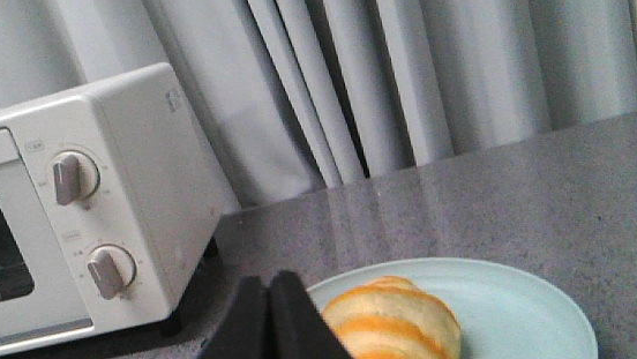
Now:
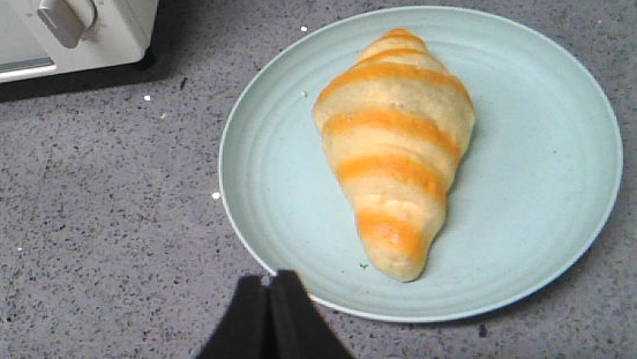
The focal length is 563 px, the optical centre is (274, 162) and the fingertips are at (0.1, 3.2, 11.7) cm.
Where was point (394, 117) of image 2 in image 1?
[377, 320]
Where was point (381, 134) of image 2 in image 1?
[366, 335]
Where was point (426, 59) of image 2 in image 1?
[410, 287]
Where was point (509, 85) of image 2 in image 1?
[497, 316]
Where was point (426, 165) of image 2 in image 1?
out of view
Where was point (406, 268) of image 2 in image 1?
out of view
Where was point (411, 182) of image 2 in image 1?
out of view
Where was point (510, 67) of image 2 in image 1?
[496, 302]
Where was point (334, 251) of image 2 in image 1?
out of view
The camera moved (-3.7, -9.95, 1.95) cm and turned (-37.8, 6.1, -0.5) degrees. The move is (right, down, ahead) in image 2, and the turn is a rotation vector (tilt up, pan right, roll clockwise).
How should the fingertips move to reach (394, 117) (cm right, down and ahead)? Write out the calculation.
Match in image 1: (377, 320)
Lens distortion: small
Corrected for the turn = (377, 320) rotated by (37.8, -6.1, 0.5) degrees = (317, -66)
Shift in y = -66 - 117 = -183 px
Pixels from centre = -66 - 162 = -228 px
Depth = (focal length × move down - pixels from centre × move ahead) / shift = (563 × (-9.95) - (-228) × 1.95) / (-183) = (-5601.85 - (-444.6)) / (-183) = -5157.25 / (-183) = 28.2 cm
Right of the camera = (x - centre x) × depth / focal length = (394 - 274) × 28.2 / 563 = 6.0 cm
Down from the camera = (y - centre y) × depth / focal length = (117 - 162) × 28.2 / 563 = -2.3 cm
Offset = (right, down, depth) - fingertips = (6.0, -2.3, 28.2) - (0.1, 3.2, 11.7) = (5.9, -5.5, 16.5) cm
Would closing now pinch that exact spot? no
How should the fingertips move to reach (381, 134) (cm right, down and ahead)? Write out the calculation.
Match in image 1: (366, 335)
Lens distortion: small
Corrected for the turn = (366, 335) rotated by (37.8, -6.1, 0.5) degrees = (305, -51)
Shift in y = -51 - 134 = -185 px
Pixels from centre = -51 - 162 = -213 px
Depth = (focal length × move down - pixels from centre × move ahead) / shift = (563 × (-9.95) - (-213) × 1.95) / (-185) = (-5601.85 - (-415.35)) / (-185) = -5186.5 / (-185) = 28.0 cm
Right of the camera = (x - centre x) × depth / focal length = (381 - 274) × 28.0 / 563 = 5.3 cm
Down from the camera = (y - centre y) × depth / focal length = (134 - 162) × 28.0 / 563 = -1.4 cm
Offset = (right, down, depth) - fingertips = (5.3, -1.4, 28.0) - (0.1, 3.2, 11.7) = (5.2, -4.6, 16.3) cm
Would closing now pinch that exact spot? no
